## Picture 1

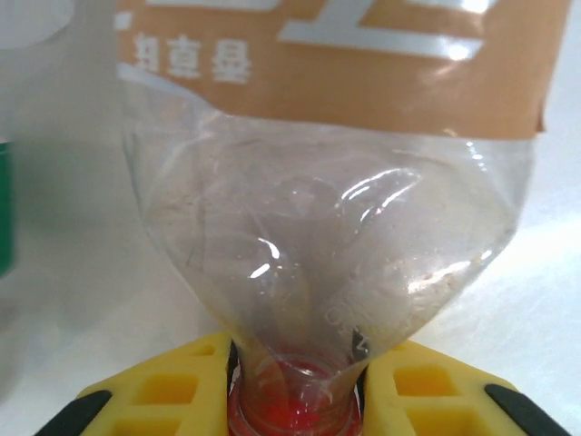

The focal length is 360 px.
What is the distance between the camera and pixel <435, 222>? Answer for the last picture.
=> 8.7 cm
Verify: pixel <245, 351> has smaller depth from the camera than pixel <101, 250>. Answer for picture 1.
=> yes
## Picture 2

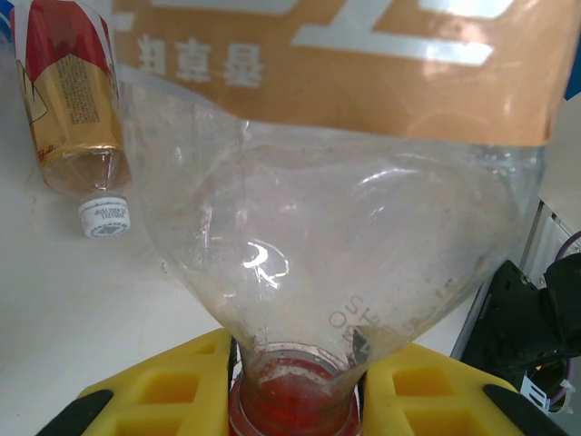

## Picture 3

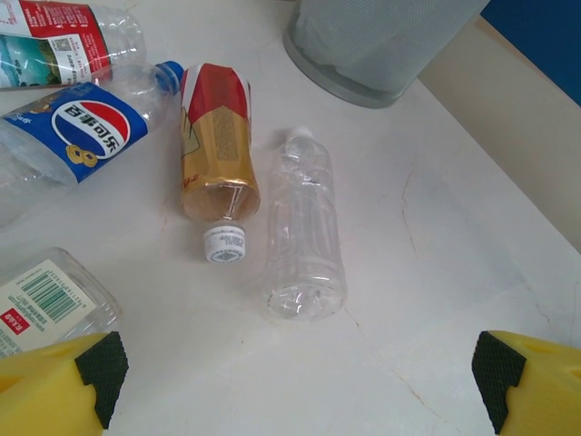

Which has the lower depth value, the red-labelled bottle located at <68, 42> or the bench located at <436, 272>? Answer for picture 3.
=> the red-labelled bottle
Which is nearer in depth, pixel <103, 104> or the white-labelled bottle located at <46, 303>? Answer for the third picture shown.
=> the white-labelled bottle located at <46, 303>
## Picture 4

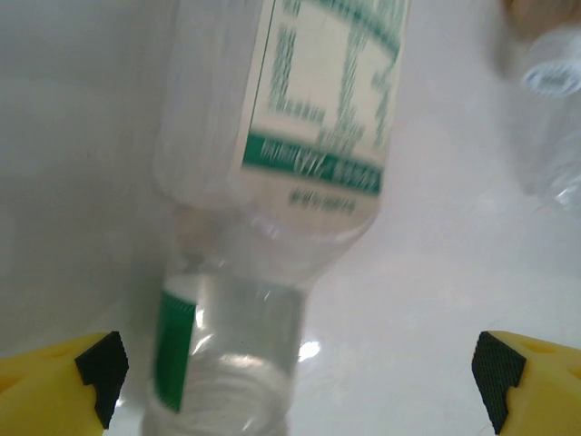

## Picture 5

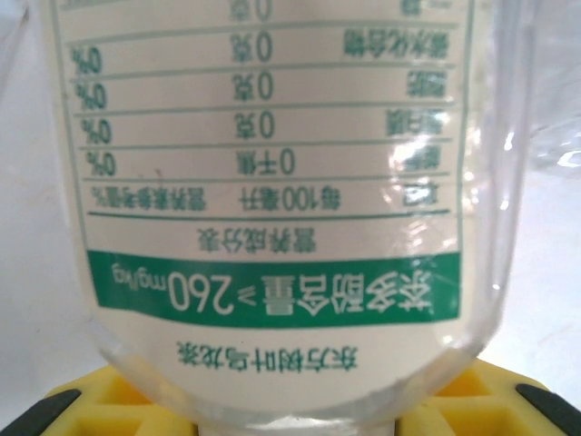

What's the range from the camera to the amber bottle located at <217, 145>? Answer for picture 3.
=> 27.8 cm
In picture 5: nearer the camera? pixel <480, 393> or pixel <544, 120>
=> pixel <480, 393>
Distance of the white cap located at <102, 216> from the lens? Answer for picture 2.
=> 23.3 cm
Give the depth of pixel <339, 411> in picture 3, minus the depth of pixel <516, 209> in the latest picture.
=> 8.0 cm
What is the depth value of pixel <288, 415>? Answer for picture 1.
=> 6.3 cm
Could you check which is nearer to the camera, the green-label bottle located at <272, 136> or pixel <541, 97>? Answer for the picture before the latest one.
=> the green-label bottle located at <272, 136>
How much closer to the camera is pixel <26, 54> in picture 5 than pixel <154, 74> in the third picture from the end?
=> 17.8 cm
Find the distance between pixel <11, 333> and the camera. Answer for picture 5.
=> 15.3 cm
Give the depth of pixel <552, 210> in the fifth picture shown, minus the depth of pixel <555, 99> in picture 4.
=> -6.6 cm
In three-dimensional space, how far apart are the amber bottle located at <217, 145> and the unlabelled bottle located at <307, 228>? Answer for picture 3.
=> 9.6 cm
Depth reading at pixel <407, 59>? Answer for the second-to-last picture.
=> 17.6 cm
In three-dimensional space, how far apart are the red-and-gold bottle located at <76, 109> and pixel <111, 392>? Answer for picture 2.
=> 23.1 cm
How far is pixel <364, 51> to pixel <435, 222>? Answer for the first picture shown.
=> 4.4 cm
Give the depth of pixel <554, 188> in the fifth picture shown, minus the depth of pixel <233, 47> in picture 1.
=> 10.7 cm
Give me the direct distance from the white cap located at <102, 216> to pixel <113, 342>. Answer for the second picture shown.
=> 8.6 cm
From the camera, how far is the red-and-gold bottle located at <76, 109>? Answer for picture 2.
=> 23.6 cm
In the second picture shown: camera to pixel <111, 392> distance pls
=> 6.2 cm
